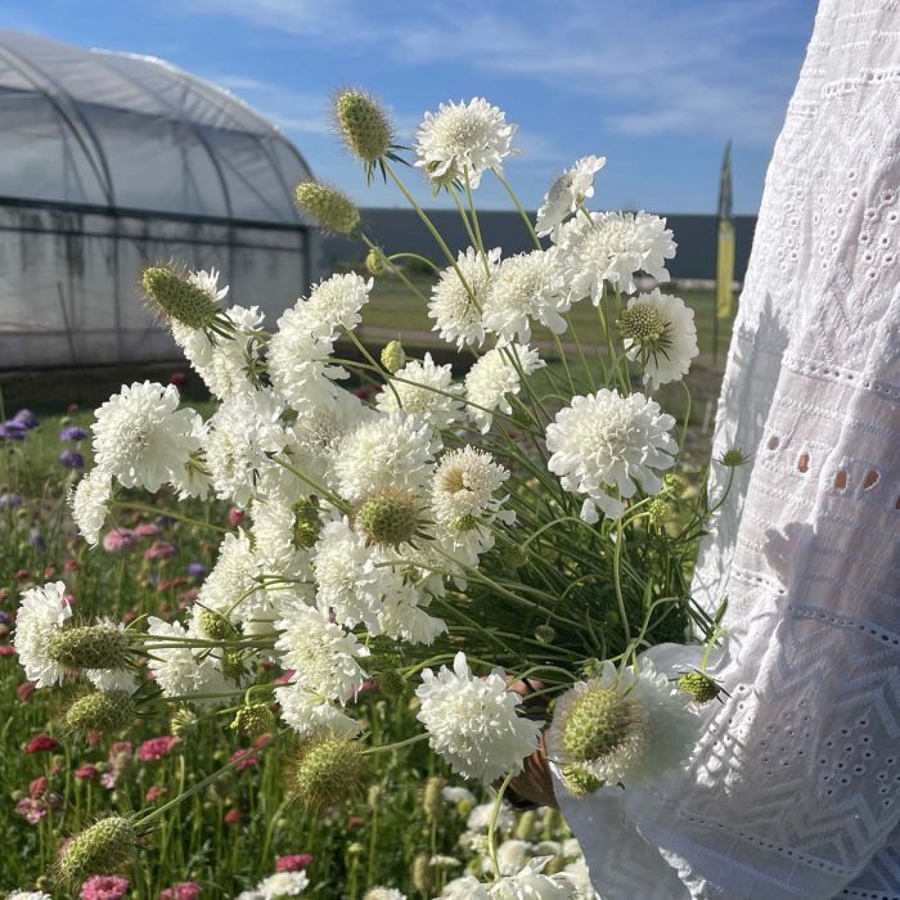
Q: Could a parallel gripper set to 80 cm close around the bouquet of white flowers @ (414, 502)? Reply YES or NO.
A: YES.
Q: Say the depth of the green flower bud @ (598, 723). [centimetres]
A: It's roughly 68.6 cm from the lens.
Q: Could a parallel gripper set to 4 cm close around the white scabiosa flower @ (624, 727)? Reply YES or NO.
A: NO.
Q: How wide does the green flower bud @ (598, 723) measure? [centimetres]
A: Just about 3.3 cm.
